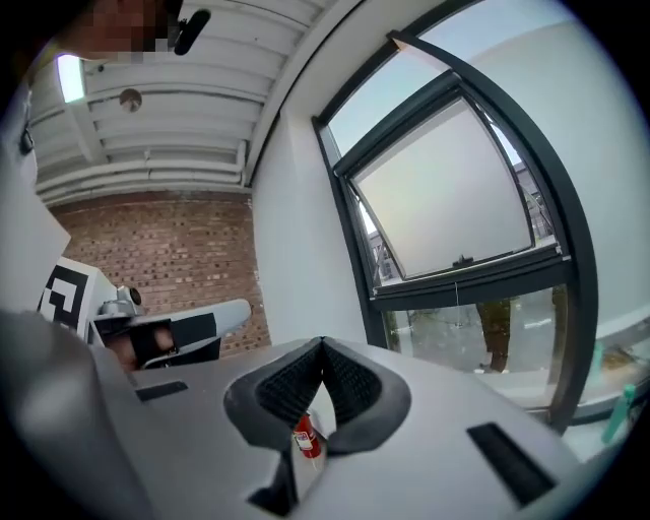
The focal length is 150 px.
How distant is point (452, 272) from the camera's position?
47.7cm

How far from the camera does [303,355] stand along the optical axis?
0.08 metres

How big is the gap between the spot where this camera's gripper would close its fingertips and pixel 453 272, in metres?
0.61

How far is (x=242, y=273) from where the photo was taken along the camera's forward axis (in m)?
1.49

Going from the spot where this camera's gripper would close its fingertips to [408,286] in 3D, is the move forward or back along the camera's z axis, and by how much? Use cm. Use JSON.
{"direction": "forward", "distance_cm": 52.0}

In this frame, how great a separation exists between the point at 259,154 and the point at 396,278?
1.80 m

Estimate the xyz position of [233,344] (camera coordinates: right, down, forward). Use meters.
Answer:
(-0.872, 0.802, 1.249)

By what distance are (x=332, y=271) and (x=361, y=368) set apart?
2.206 feet

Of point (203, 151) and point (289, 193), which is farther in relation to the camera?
point (203, 151)

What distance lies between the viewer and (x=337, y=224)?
854mm

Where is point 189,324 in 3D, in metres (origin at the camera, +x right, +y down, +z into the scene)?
(-0.097, 0.045, 0.085)

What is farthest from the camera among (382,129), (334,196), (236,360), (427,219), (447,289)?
(334,196)

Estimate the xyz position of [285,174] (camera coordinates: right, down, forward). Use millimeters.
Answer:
(-239, -556, 883)

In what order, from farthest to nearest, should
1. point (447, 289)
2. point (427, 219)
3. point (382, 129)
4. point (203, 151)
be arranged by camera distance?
point (203, 151) → point (427, 219) → point (382, 129) → point (447, 289)

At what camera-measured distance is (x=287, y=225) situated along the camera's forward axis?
2.920ft

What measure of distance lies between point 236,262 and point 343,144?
146.3 cm

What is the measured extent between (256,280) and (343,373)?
1.65 meters

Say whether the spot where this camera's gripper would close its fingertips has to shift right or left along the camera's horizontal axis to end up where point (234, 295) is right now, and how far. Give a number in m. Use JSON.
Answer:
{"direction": "left", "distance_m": 0.884}

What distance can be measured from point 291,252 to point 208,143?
164.0 cm

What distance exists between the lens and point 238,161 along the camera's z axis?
1290mm

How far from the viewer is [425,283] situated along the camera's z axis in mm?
567

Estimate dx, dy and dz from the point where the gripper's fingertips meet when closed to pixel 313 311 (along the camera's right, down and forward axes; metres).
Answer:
(-0.043, 0.192, 0.627)

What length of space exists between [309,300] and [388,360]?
70.6 centimetres

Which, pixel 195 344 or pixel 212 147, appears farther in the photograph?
pixel 212 147

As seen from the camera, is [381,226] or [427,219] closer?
[427,219]

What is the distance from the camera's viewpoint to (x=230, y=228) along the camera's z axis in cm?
151.2

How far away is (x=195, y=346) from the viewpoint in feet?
0.28
